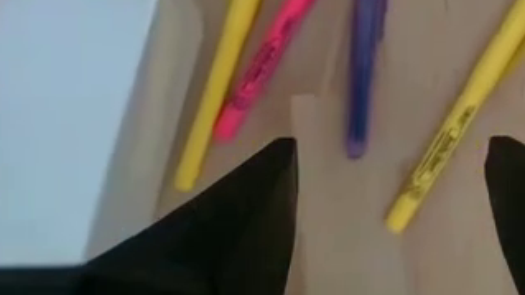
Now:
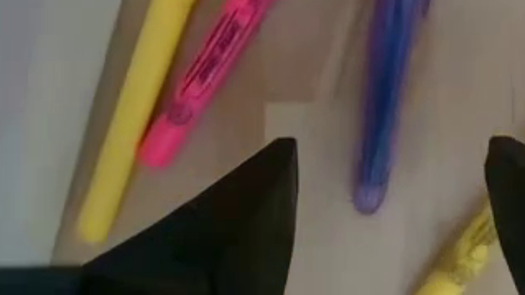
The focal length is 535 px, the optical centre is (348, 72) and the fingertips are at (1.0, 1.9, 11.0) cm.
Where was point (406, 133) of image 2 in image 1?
[376, 107]
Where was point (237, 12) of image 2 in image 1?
[273, 40]
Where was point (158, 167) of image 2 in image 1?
[227, 137]
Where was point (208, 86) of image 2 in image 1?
[256, 85]
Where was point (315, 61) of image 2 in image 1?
[319, 68]
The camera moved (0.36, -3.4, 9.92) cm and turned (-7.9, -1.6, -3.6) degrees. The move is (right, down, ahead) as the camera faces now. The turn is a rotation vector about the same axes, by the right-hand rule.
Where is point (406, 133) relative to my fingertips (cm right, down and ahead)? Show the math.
Match in image 1: (376, 107)
Lens distortion: small
Without the rotation = (376, 107) rotated by (7.9, 1.6, 3.6) degrees = (391, 35)
Disparity in y = 35 - 133 = -98 px
Pixels from centre = 35 - 72 = -37 px
Depth = (focal length * move down - pixels from centre * move ahead) / disparity = (535 * (-3.4) - (-37) * 9.92) / (-98) = (-1819 - (-367.04)) / (-98) = -1451.96 / (-98) = 14.8 cm
Right of the camera = (x - centre x) * depth / focal length = (406 - 348) * 14.8 / 535 = 1.6 cm
Down from the camera = (y - centre y) * depth / focal length = (133 - 72) * 14.8 / 535 = 1.7 cm
Offset = (right, down, depth) - fingertips = (1.6, 1.7, 14.8) - (1.0, 1.9, 11.0) = (0.6, -0.2, 3.8) cm
Is that point where the fingertips would close? no
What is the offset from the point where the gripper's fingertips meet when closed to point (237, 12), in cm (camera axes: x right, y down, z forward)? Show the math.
Match in image 1: (273, 40)
Lens distortion: small
Without the rotation = (273, 40) rotated by (7.9, 1.6, 3.6) degrees = (291, -39)
Disparity in x = 291 - 237 = 54 px
Pixels from centre = 291 - 348 = -57 px
Depth = (focal length * move right - pixels from centre * move ahead) / disparity = (535 * 0.36 - (-57) * 9.92) / 54 = (192.6 - (-565.44)) / 54 = 758.04 / 54 = 14.0 cm
Right of the camera = (x - centre x) * depth / focal length = (237 - 348) * 14.0 / 535 = -2.9 cm
Down from the camera = (y - centre y) * depth / focal length = (12 - 72) * 14.0 / 535 = -1.6 cm
Offset = (right, down, depth) - fingertips = (-2.9, -1.6, 14.0) - (1.0, 1.9, 11.0) = (-3.9, -3.5, 3.0) cm
Is that point where the fingertips would close? no
